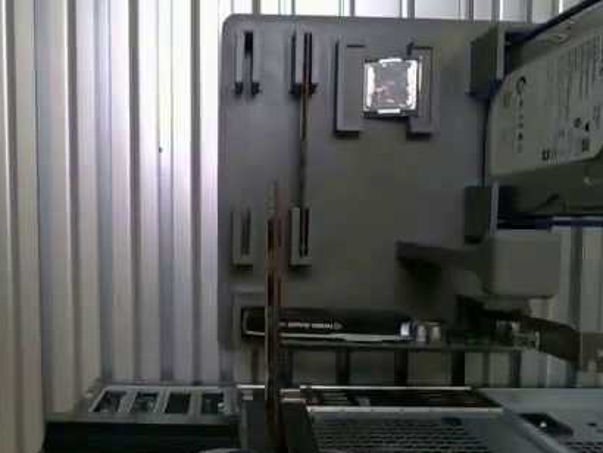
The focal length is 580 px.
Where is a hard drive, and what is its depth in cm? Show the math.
Position in the image: (568, 112)
Edges: (591, 6), (595, 215)
Span in pixels = sqrt((595 - 591)^2 + (215 - 6)^2) = 209 px
Physical span: about 9.9 cm
Distance = focal length * physical span / span in pixels = 580 * 9.9 / 209 = 27.5 cm
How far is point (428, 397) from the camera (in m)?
0.360
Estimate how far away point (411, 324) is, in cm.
31.6
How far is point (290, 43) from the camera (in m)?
0.366
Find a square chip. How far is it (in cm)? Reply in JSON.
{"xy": [390, 83], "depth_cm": 36.2}
